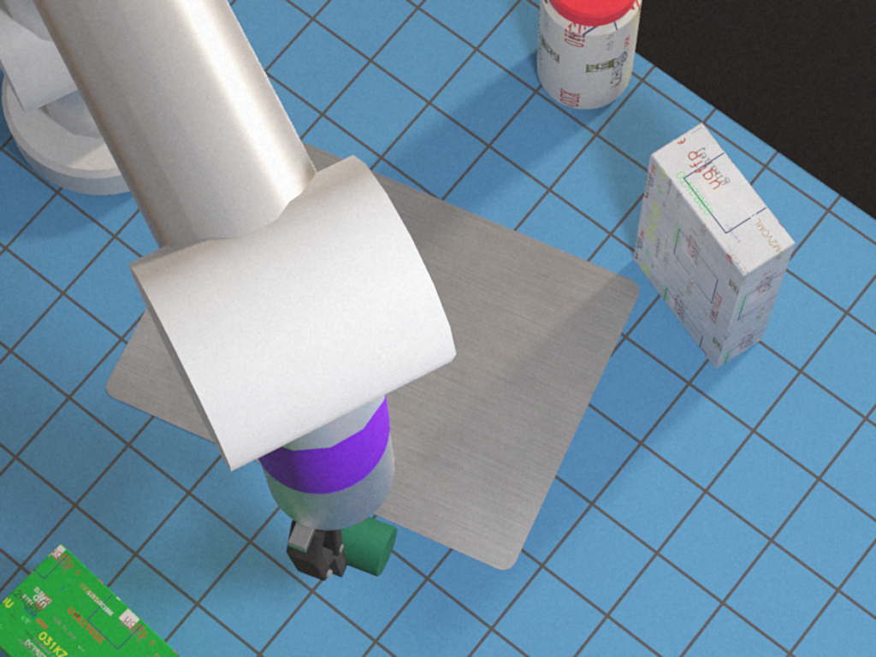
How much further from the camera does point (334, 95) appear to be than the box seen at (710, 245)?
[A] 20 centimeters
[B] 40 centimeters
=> A
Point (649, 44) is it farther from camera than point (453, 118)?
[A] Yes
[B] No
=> A
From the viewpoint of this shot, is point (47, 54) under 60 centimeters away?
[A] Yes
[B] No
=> B
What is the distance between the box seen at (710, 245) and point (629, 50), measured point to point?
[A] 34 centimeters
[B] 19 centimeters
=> B
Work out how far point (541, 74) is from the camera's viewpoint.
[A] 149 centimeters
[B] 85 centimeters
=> A
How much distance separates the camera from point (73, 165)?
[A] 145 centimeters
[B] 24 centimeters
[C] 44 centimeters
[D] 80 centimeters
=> A
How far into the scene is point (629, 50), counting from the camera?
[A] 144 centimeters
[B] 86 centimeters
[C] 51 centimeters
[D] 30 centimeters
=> A
